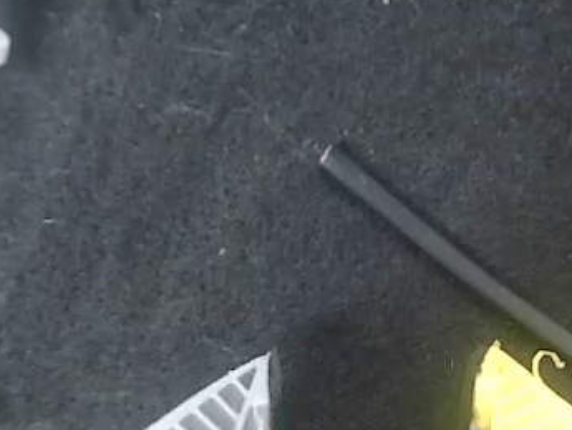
Prompt: Give the depth of the point at column 403, row 7 relative to the camera.
(1) 18 millimetres
(2) 66 millimetres
(3) 126 millimetres
(4) 35 millimetres
Response: 3

Prompt: Guess how far the point at column 88, row 341 is from the lens.
(1) 279 millimetres
(2) 597 millimetres
(3) 1277 millimetres
(4) 130 millimetres
Response: 4

Prompt: From this vantage point, how far off is the point at column 206, row 100?
(1) 574 millimetres
(2) 270 millimetres
(3) 127 millimetres
Response: 3

Prompt: What is the distance between the camera and the point at column 385, row 203?
(1) 37 millimetres
(2) 69 millimetres
(3) 129 millimetres
(4) 20 millimetres
Response: 3

